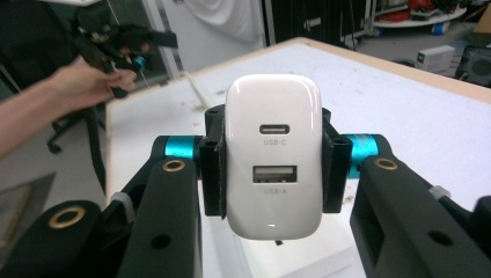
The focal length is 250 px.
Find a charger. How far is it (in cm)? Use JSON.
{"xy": [273, 105], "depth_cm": 8.9}
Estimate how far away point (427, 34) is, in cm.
235.5
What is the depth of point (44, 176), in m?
1.69
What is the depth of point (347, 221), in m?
0.23
